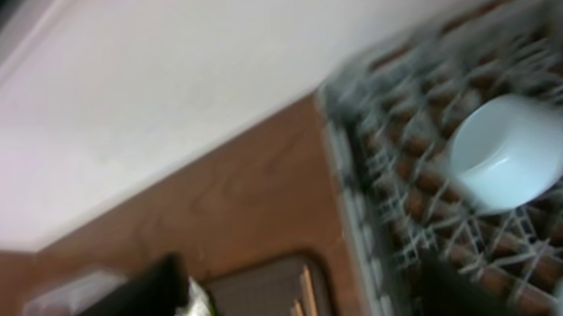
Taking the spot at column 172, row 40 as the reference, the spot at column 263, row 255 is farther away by 104 millimetres.
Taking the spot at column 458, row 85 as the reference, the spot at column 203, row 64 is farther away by 67 millimetres.
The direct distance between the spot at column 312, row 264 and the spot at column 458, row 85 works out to 322 millimetres.
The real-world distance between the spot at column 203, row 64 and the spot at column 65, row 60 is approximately 182 millimetres.
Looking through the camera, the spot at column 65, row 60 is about 453 millimetres away.
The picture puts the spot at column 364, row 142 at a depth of 488 millimetres.
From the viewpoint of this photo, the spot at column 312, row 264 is 495 millimetres away.
